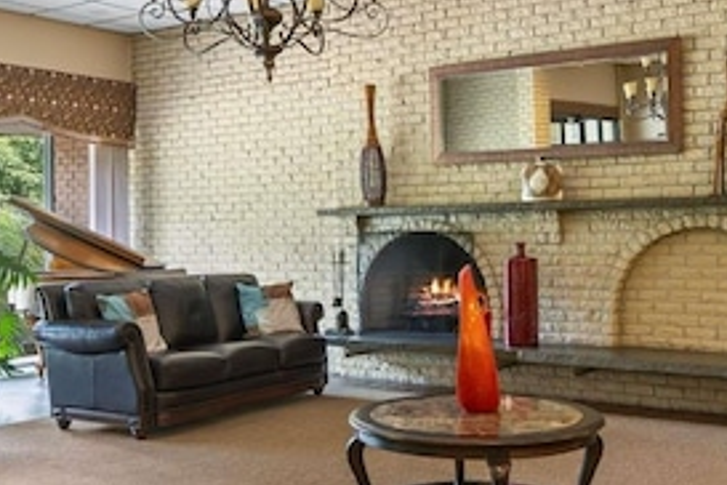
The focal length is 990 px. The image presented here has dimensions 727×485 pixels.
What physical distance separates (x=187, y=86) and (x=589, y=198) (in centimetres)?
398

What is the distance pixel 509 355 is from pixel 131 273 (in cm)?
281

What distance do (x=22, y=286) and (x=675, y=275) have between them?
175 inches

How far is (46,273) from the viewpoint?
23.4ft

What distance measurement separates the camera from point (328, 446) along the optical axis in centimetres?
548

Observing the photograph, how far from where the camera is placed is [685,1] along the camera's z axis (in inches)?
248

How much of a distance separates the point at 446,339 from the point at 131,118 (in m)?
4.02

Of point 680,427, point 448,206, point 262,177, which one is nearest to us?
point 680,427

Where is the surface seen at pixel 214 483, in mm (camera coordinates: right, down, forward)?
(-713, 1155, 4770)

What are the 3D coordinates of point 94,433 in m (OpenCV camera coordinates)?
(-1.62, 1.15, 6.01)

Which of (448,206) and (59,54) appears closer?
(448,206)

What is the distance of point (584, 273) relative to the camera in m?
6.75

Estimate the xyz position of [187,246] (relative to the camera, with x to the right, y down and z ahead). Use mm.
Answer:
(-1584, 34, 8936)

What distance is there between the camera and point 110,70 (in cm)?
909

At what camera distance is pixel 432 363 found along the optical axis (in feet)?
24.5

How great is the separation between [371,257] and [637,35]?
2.65 metres

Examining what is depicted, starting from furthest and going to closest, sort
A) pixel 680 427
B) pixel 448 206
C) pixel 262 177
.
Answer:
pixel 262 177 > pixel 448 206 > pixel 680 427

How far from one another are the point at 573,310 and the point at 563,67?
1.68 m

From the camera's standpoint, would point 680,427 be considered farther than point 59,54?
No

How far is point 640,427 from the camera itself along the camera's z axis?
233 inches

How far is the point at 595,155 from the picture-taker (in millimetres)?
6731

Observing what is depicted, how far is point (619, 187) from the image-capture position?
6630 mm
